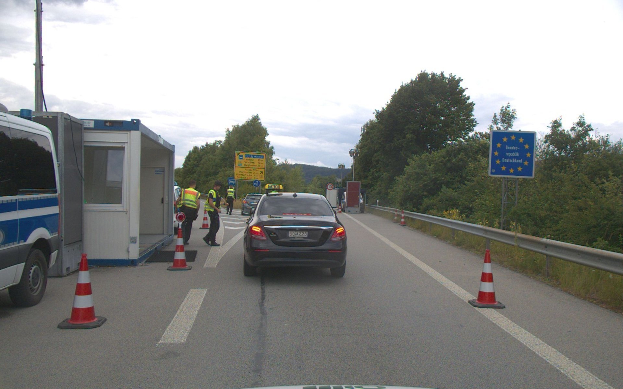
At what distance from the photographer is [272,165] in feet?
222

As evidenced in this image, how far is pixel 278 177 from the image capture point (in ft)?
220

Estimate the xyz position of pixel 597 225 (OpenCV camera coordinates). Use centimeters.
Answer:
(684, 79, 1277)

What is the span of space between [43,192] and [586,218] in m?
11.5

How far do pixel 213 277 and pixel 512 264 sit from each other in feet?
22.7

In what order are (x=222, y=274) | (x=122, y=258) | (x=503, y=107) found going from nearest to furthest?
(x=222, y=274) → (x=122, y=258) → (x=503, y=107)

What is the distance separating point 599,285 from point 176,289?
678cm

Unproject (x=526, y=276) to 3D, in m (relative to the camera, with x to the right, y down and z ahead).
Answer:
(4.17, 1.60, 10.40)

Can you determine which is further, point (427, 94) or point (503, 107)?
point (427, 94)

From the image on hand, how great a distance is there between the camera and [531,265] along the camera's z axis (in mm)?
11074

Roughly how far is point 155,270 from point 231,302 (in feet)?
11.3

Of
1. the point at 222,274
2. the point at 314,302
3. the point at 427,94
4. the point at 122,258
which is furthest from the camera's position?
the point at 427,94

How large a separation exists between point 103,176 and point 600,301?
13591mm

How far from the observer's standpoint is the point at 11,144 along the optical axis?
6.04m

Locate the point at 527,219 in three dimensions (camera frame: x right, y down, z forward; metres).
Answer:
(6.79, 0.87, 16.90)

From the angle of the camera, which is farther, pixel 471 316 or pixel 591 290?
pixel 591 290

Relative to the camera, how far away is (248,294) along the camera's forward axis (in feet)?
25.7

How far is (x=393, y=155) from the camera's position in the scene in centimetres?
4767

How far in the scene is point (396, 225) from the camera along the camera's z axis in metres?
27.6

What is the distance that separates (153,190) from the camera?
53.3ft

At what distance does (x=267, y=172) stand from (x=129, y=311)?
59.7m

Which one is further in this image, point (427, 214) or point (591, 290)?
point (427, 214)

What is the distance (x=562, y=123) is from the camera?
62.3ft
